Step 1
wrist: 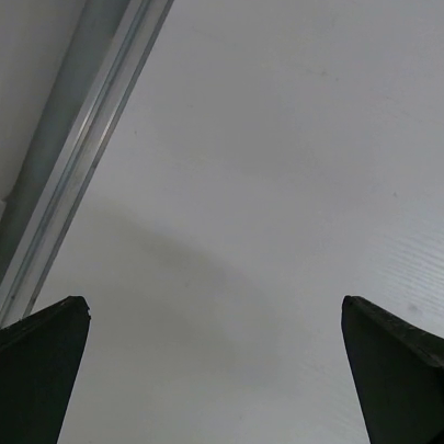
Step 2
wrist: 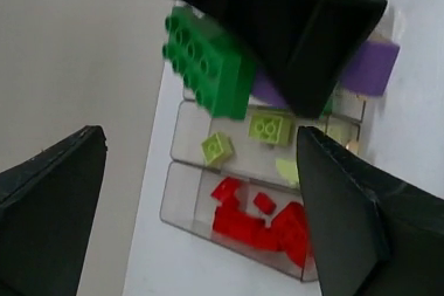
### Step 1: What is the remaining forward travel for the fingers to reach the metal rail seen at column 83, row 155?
19.9 cm

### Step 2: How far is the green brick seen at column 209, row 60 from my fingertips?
5.9 cm

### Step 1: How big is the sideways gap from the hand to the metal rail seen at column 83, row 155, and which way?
left: 10.9 cm

